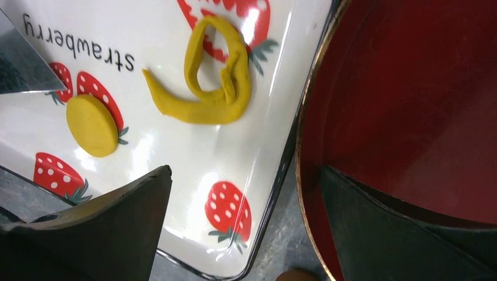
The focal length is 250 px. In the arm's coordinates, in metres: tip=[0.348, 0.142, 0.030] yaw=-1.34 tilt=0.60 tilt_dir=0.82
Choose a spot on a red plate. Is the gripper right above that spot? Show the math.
Red plate: at (422, 88)
Where the gripper would land: (255, 157)
Offset right in the picture: about 0.083 m
Offset up in the picture: about 0.051 m
Picture right, in the arm's axes = (cos(yaw), sin(yaw)) = (cos(-1.34), sin(-1.34)) = (0.229, -0.973)
Picture up, in the arm's axes = (-sin(yaw), cos(yaw)) = (0.973, 0.229)
Move = offset right * picture right + offset up * picture up = 0.083 * (0.229, -0.973) + 0.051 * (0.973, 0.229) = (0.069, -0.069) m
New position = tip + move = (0.348, 0.142) + (0.069, -0.069) = (0.417, 0.073) m
Distance to move = sqrt(0.069^2 + (-0.069)^2) = 0.098 m
Lined up (within 0.02 m)? 0.098 >= 0.02, so no
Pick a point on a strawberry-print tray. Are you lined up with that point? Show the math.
Strawberry-print tray: at (176, 152)
Where the gripper would land: (255, 157)
Offset right in the picture: about -0.063 m
Offset up in the picture: about -0.007 m
Picture right, in the arm's axes = (cos(yaw), sin(yaw)) = (cos(-1.34), sin(-1.34)) = (0.229, -0.973)
Picture up, in the arm's axes = (-sin(yaw), cos(yaw)) = (0.973, 0.229)
Move = offset right * picture right + offset up * picture up = -0.063 * (0.229, -0.973) + (-0.007) * (0.973, 0.229) = (-0.021, 0.060) m
New position = tip + move = (0.348, 0.142) + (-0.021, 0.060) = (0.327, 0.202) m
Distance to move = sqrt((-0.021)^2 + 0.060^2) = 0.064 m
Lined up (within 0.02 m)? 0.064 >= 0.02, so no
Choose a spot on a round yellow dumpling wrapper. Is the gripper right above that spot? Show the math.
Round yellow dumpling wrapper: at (92, 124)
Where the gripper would land: (255, 157)
Offset right in the picture: about -0.138 m
Offset up in the picture: about 0.008 m
Picture right, in the arm's axes = (cos(yaw), sin(yaw)) = (cos(-1.34), sin(-1.34)) = (0.229, -0.973)
Picture up, in the arm's axes = (-sin(yaw), cos(yaw)) = (0.973, 0.229)
Move = offset right * picture right + offset up * picture up = -0.138 * (0.229, -0.973) + 0.008 * (0.973, 0.229) = (-0.024, 0.136) m
New position = tip + move = (0.348, 0.142) + (-0.024, 0.136) = (0.324, 0.278) m
Distance to move = sqrt((-0.024)^2 + 0.136^2) = 0.138 m
Lined up (within 0.02 m)? 0.138 >= 0.02, so no
